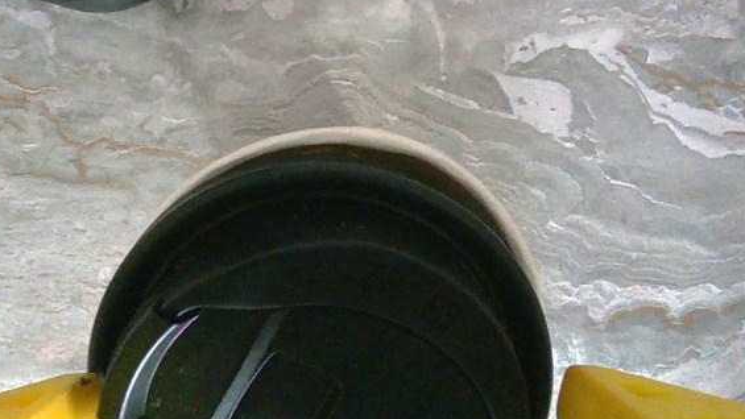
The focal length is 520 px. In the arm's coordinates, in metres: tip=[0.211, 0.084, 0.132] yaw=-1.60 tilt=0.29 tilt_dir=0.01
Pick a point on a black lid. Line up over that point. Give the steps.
Black lid: at (321, 337)
Where the gripper would land: (333, 395)
Error right in the image ≈ -0.001 m
Error up in the image ≈ 0.016 m
Image right, in the arm's axes = (cos(yaw), sin(yaw)) = (cos(-1.60), sin(-1.60)) = (-0.029, -1.000)
Image up, in the arm's axes = (-sin(yaw), cos(yaw)) = (1.000, -0.029)
Move = error right × image right + error up × image up = -0.001 × (-0.029, -1.000) + 0.016 × (1.000, -0.029) = (0.016, 0.001) m
New position = tip + move = (0.211, 0.084) + (0.016, 0.001) = (0.227, 0.085) m
Length of the move = √(0.016² + 0.001²) = 0.016 m
Lined up before the move (within 0.02 m)? 0.016 < 0.02, so yes
